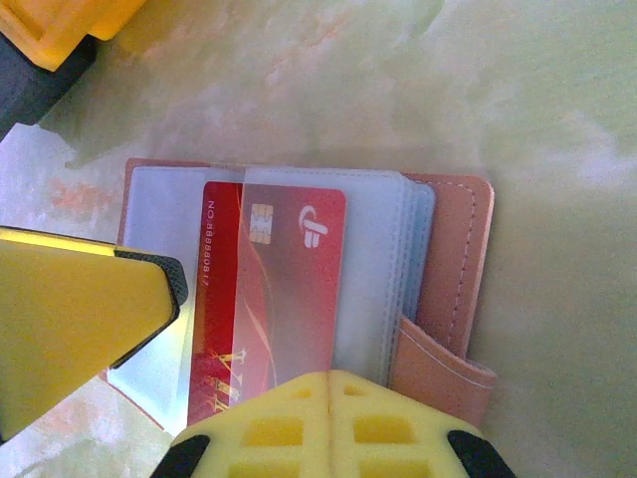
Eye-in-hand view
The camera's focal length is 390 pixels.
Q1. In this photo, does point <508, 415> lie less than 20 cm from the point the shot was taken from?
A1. yes

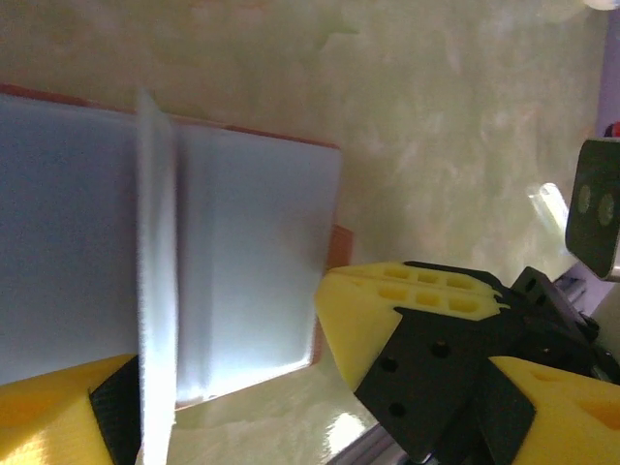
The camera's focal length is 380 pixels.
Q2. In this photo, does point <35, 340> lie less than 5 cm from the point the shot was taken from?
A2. no

